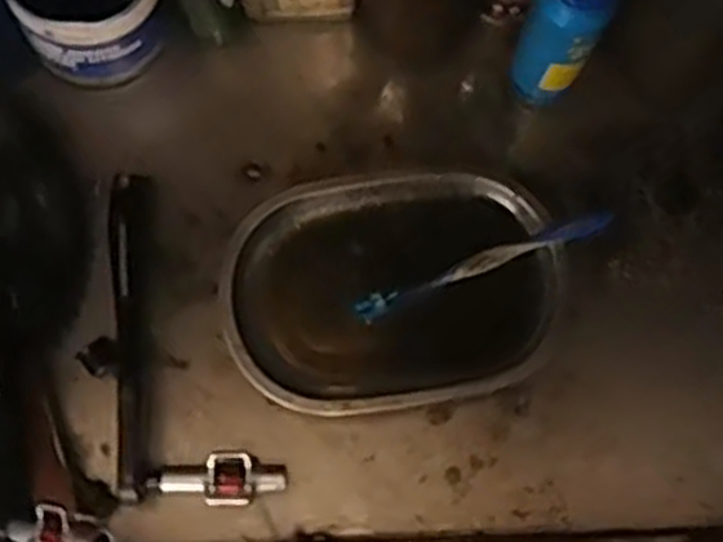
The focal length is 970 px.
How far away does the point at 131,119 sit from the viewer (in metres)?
0.689

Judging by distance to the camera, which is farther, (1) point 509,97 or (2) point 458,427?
(1) point 509,97

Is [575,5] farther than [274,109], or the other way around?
[274,109]

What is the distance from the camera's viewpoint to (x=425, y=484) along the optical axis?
0.612 meters

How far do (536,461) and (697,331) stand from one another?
142 millimetres

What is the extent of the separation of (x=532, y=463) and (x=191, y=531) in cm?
21.9

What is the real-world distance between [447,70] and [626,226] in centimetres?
17.3

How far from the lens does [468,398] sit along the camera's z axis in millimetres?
626

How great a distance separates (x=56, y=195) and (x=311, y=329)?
0.190 meters

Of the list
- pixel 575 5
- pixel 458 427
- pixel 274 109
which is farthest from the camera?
pixel 274 109

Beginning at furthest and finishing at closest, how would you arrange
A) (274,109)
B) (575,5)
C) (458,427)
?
(274,109) → (458,427) → (575,5)

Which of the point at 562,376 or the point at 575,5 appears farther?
the point at 562,376

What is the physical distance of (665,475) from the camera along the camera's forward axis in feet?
2.052

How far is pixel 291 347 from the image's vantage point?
633mm

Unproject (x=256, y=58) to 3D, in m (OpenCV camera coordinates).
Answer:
(-0.076, -0.152, 0.696)

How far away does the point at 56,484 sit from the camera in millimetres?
592

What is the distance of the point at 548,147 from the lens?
2.194 ft

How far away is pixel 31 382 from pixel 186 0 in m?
0.264

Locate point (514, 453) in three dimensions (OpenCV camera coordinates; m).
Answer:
(0.098, 0.117, 0.619)

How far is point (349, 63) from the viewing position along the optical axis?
693 millimetres

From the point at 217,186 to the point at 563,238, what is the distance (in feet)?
0.779

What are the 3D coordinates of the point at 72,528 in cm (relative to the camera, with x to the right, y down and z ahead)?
(-15.7, 14.0, 52.9)

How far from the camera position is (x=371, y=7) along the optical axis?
27.05 inches
